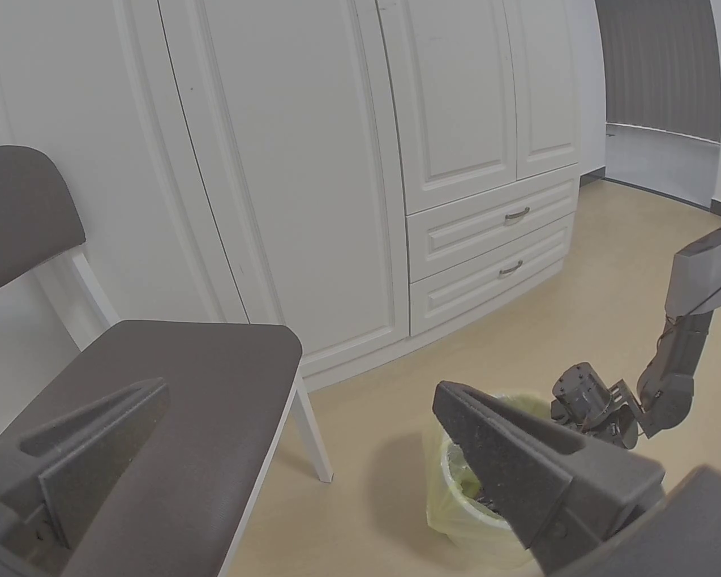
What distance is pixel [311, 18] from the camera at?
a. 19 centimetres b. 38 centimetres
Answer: b
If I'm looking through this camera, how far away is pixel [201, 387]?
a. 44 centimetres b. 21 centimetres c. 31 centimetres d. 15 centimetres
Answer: c
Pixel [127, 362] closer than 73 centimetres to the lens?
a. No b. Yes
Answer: b
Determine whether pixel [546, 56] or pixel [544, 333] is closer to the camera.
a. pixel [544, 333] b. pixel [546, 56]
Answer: b
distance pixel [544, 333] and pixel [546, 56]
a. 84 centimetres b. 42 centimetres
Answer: a
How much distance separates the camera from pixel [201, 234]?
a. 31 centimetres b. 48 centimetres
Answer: b
